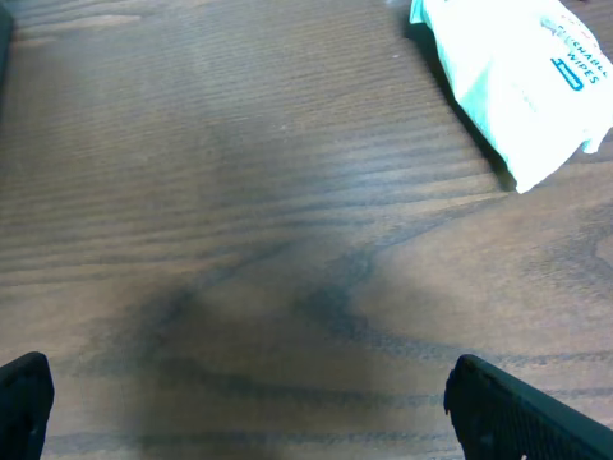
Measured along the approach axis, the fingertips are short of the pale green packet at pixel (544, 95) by 122 millimetres.
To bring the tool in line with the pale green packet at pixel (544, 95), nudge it right.
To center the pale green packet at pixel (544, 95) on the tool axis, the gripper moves 135 millimetres right and 46 millimetres up.
